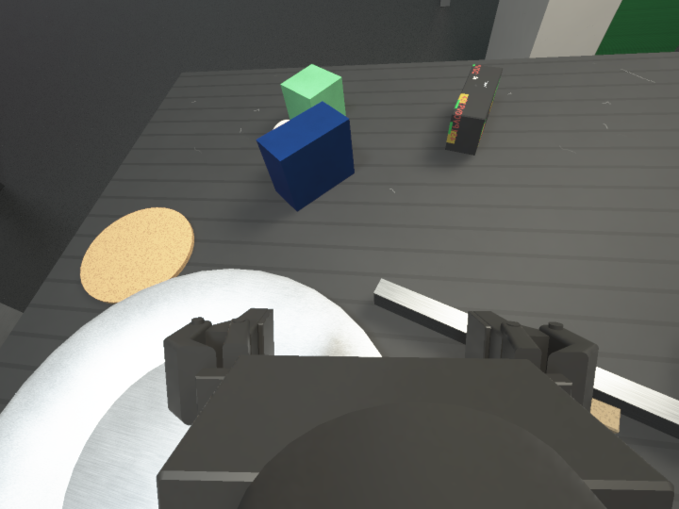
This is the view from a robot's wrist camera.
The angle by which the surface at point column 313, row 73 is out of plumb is 90 deg.
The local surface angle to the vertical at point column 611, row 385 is 90 deg.
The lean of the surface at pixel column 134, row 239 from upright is 90 deg.
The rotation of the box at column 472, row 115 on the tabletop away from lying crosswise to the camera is 66 deg.
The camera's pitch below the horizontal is 57 deg.
